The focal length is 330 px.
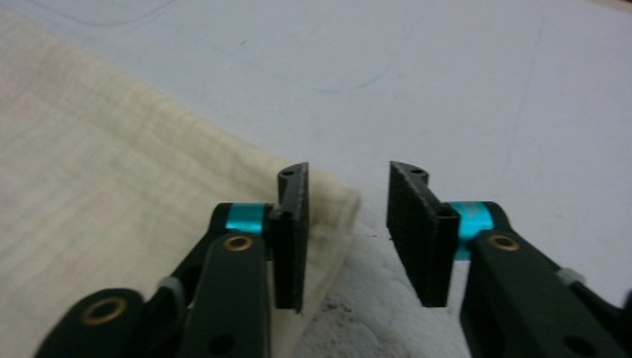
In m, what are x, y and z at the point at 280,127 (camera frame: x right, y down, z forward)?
(-0.016, -0.023, 0.148)

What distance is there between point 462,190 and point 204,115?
11.8cm

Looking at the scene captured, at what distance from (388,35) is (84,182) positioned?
0.174m

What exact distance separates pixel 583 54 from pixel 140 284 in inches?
10.54

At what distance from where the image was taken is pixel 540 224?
131 millimetres

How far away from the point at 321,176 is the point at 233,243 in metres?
0.056

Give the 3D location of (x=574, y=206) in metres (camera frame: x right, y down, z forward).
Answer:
(0.110, 0.012, 0.137)

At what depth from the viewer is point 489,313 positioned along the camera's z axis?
0.204ft

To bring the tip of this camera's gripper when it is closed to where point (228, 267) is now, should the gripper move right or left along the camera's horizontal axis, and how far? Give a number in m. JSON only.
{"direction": "left", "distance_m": 0.025}

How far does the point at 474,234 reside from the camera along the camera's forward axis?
0.072 m

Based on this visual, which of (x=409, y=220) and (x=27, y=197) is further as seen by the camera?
(x=27, y=197)

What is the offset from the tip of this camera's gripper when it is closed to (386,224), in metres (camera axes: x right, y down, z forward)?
(0.017, 0.010, 0.006)

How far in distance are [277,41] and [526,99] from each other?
140 millimetres

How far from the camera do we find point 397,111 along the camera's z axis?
0.160 meters

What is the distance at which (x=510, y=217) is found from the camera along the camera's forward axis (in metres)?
0.131

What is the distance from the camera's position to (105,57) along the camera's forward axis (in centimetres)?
16.4

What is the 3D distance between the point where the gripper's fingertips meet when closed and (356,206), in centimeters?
0.8

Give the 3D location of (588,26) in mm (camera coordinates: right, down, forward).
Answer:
(186, -104, 220)

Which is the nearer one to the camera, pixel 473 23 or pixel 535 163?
pixel 535 163

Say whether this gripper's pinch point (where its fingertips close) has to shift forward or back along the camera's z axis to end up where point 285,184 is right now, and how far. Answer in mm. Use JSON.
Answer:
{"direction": "back", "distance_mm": 23}

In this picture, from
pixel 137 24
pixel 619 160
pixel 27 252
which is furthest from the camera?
pixel 137 24

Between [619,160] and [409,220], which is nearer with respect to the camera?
[409,220]

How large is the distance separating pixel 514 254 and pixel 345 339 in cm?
6.1

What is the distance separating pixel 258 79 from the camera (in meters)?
0.164

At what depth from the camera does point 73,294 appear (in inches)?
4.03

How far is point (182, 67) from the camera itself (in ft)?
0.540

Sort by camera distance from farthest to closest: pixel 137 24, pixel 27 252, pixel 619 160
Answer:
pixel 137 24 > pixel 619 160 > pixel 27 252
